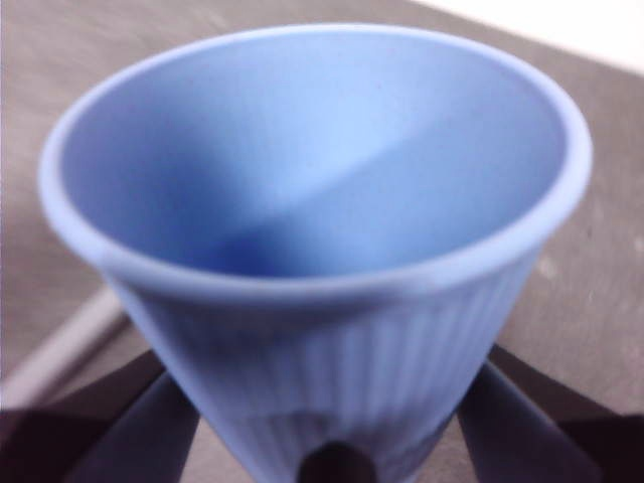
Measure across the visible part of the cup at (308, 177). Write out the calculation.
Actual size ≈ 8.5 cm
Edges: (183, 389), (397, 27)
Size in pixels = √((397 - 183)² + (389 - 27)²) = 421 px
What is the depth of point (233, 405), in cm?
7.3
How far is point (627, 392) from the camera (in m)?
0.281
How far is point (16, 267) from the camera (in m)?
0.297
